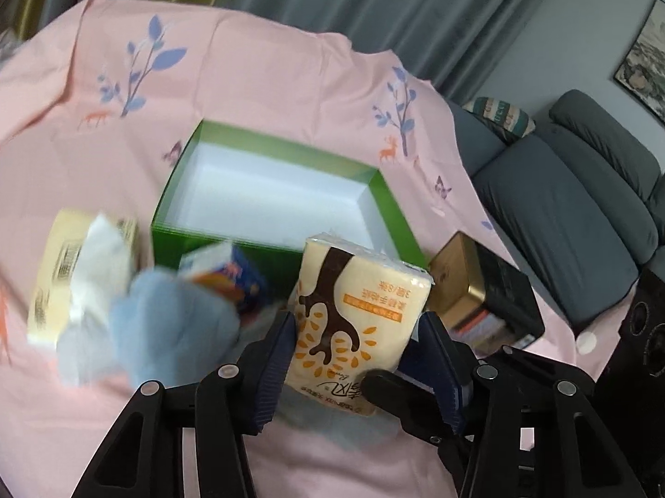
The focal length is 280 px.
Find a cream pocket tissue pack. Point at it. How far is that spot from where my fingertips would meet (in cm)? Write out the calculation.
Where the fingertips would meet: at (358, 317), depth ~ 13.1 cm
Cream pocket tissue pack: at (357, 302), depth ~ 10.7 cm
Ahead = object depth - fingertip depth = 10.7 - 13.1 = -2.4 cm
Right of the fingertips ~ 0.0 cm
Down from the fingertips ~ -1.2 cm
Distance = sqrt(ahead**2 + right**2 + down**2) = sqrt((-2.4)**2 + 0.0**2 + (-1.2)**2) = 2.7 cm
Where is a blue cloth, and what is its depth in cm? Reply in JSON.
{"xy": [173, 331], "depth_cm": 12.8}
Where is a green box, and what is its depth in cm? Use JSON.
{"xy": [265, 194], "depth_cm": 36.3}
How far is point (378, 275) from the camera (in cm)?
10.5
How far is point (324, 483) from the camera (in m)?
0.159
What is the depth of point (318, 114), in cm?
53.9
